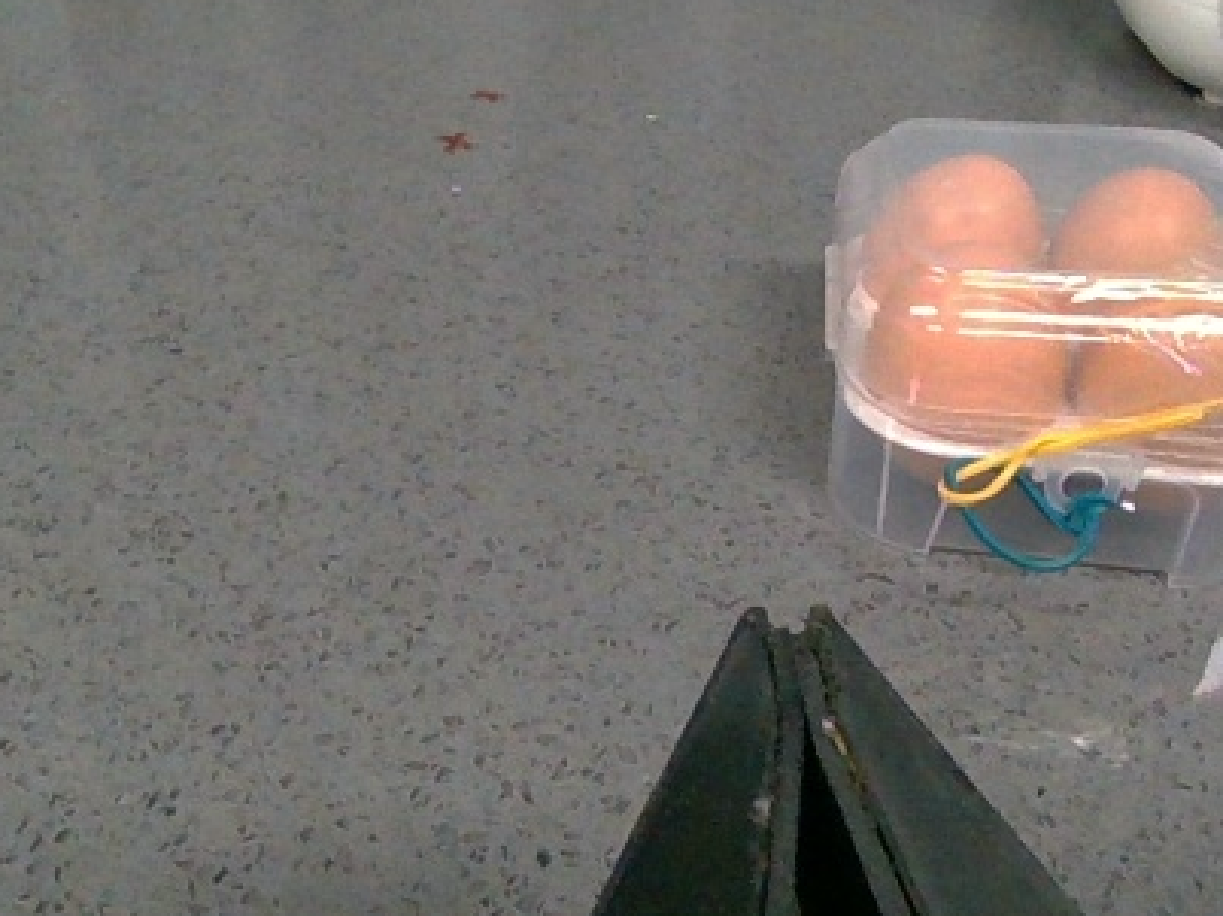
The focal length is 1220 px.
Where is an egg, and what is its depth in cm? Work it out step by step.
Position in the image: (1142, 219)
Edges: (1063, 221), (1218, 221)
Size in the image = 1218 - 1063 = 155 px
True size ≈ 3.3 cm
Depth = focal length × true size / size in the image = 1220 × 3.3 / 155 = 26.0 cm
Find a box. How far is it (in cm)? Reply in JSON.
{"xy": [1081, 335], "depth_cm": 23.7}
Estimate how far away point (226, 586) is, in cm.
23.9
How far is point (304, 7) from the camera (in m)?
0.543
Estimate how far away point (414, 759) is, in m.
0.208
